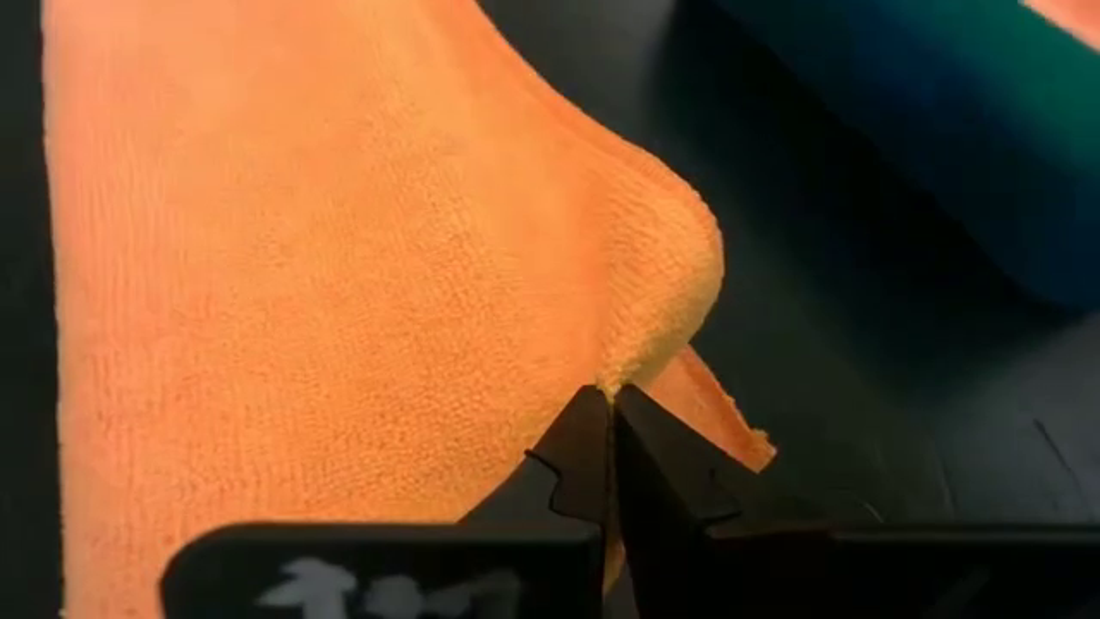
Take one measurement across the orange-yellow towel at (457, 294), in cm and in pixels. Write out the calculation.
Actual size ≈ 16.2 cm
Opposite edges: (57, 311), (718, 284)
Apparent size = √((718 - 57)² + (311 - 284)²) = 662 px
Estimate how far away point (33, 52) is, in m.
0.191
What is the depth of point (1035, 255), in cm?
18.3
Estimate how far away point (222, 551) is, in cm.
3.5
